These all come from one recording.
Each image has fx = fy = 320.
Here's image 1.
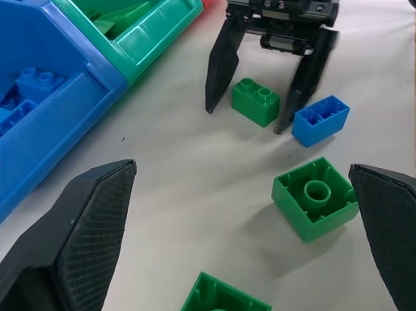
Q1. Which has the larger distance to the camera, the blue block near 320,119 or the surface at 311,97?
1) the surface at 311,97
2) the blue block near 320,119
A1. 1

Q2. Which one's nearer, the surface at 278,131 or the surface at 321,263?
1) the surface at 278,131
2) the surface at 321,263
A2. 2

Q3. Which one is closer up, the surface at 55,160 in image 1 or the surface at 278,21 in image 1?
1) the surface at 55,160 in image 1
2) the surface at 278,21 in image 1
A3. 1

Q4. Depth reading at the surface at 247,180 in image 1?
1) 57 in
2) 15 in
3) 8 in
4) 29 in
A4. 3

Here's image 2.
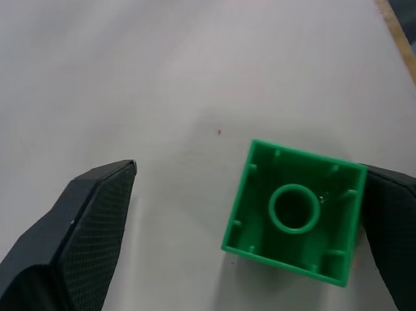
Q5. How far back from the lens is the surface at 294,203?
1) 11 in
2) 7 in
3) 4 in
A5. 3

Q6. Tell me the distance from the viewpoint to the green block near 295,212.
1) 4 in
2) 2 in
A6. 1

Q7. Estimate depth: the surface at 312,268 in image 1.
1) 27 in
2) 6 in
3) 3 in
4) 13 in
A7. 2

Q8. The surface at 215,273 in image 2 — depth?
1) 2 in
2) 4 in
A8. 2

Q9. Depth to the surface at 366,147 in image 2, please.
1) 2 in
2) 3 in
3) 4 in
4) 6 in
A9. 3

